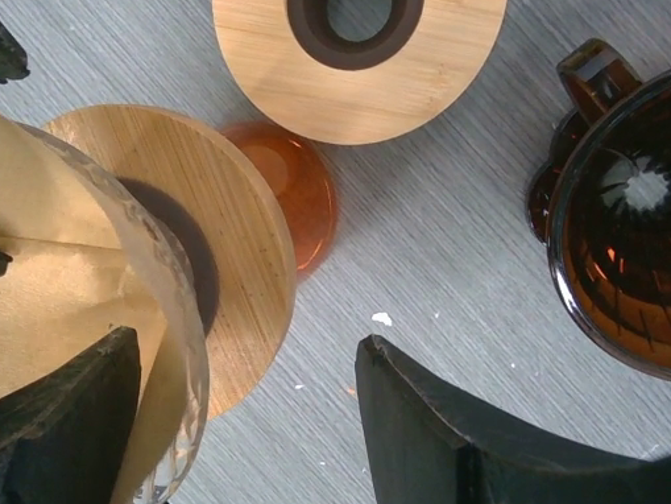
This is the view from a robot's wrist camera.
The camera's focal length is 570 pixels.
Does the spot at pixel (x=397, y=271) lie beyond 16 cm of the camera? Yes.
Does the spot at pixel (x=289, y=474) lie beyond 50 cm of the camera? No.
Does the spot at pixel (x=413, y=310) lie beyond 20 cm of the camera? Yes.
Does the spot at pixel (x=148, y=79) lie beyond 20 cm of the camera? Yes.
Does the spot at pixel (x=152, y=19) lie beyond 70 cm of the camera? No.
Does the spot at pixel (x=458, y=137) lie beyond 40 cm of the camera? No.
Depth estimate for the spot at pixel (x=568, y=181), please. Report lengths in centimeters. 20 cm.
